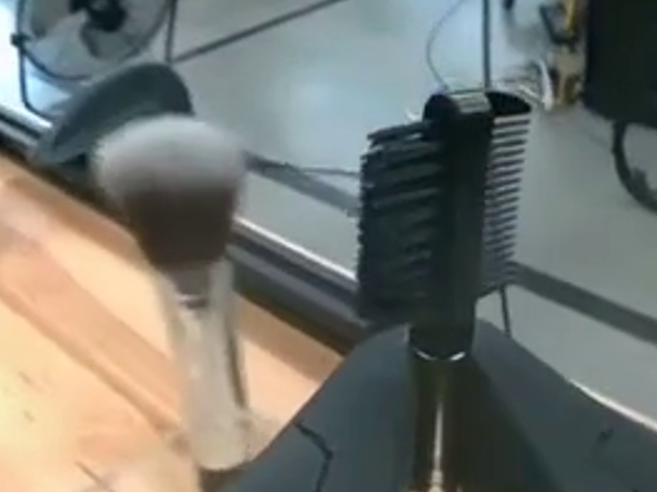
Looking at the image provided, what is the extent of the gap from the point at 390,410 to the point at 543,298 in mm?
1580

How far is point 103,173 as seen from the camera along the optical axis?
0.470 ft

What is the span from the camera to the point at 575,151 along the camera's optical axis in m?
2.068

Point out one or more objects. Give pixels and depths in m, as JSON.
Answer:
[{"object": "fluffy powder brush", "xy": [178, 226], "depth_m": 0.143}, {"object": "comb-headed brow brush", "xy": [443, 213], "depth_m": 0.092}]

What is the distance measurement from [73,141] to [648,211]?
1.637 meters

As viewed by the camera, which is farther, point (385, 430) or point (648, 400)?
point (648, 400)

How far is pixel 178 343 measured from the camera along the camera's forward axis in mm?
156

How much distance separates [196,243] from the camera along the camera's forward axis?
0.478ft

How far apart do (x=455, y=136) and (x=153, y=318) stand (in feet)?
0.865

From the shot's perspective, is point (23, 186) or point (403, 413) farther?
point (23, 186)

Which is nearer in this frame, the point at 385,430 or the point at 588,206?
the point at 385,430

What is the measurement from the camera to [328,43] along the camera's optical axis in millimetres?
2885

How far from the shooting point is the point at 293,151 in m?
2.231

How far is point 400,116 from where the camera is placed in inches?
92.16

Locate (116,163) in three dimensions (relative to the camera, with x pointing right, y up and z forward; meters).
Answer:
(-0.037, 0.014, 0.141)

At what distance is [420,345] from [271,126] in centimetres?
231.9

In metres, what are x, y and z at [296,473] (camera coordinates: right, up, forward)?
(-0.003, -0.018, 0.065)

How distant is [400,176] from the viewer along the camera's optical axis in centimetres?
9.3
